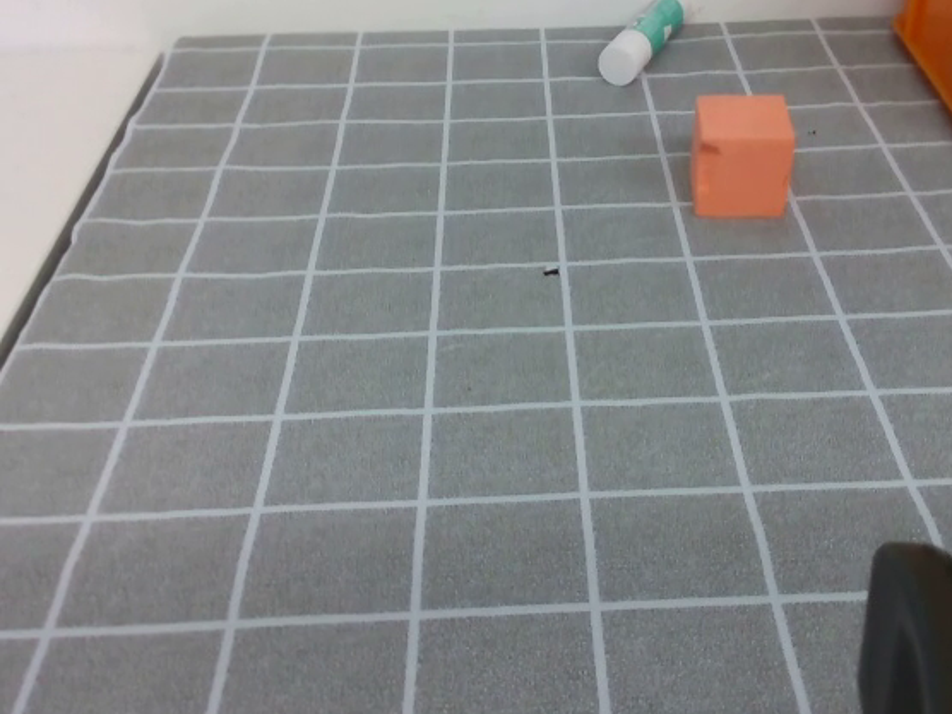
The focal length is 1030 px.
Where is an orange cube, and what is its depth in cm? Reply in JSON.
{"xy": [743, 137], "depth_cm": 41.1}
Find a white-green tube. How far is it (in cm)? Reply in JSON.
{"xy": [641, 41], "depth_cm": 53.2}
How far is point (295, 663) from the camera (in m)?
0.273
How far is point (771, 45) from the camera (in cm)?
56.4
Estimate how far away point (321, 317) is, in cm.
38.8
